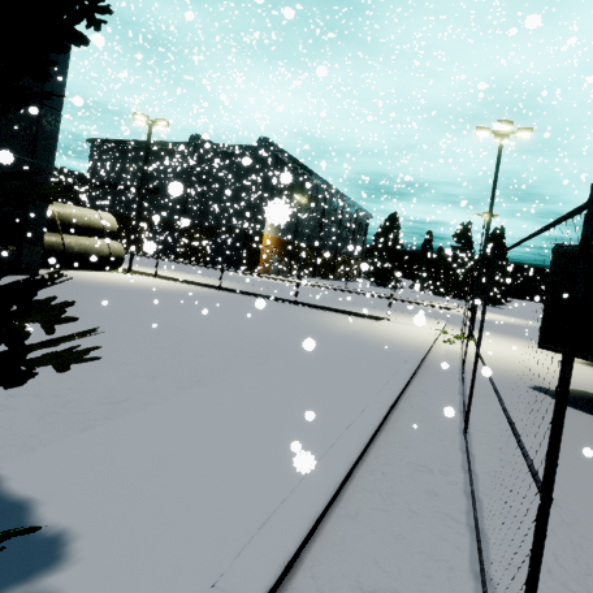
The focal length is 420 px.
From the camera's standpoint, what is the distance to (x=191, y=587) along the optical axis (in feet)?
9.92

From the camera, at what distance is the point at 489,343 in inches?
789

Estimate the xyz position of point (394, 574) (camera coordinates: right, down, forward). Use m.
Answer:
(0.83, 2.29, 3.61)

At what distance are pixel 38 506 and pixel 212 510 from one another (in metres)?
1.40

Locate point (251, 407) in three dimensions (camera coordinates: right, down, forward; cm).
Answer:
(-67, 167, 650)

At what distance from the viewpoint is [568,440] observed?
7910 mm

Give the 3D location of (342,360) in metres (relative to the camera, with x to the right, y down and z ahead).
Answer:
(1.19, 1.59, 10.59)

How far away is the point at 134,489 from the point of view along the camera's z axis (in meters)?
4.02

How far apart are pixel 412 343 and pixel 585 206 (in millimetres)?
13212

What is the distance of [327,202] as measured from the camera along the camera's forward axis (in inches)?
2709

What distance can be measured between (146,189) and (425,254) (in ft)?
156

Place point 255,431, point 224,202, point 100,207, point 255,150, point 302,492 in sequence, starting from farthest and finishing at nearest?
point 100,207
point 224,202
point 255,150
point 255,431
point 302,492

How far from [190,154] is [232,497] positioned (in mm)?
54708

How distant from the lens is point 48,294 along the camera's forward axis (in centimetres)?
1500

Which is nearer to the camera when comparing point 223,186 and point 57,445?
point 57,445

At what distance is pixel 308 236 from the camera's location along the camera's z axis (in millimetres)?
65374

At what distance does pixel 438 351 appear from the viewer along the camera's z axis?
15.0 m

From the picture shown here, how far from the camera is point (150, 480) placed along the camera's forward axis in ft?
13.8

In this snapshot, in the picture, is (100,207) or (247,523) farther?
(100,207)

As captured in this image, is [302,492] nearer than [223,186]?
Yes

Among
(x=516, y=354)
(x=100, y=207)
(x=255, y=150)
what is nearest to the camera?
(x=516, y=354)

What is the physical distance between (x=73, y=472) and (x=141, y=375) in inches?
145

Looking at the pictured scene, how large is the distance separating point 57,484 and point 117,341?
6.32 m
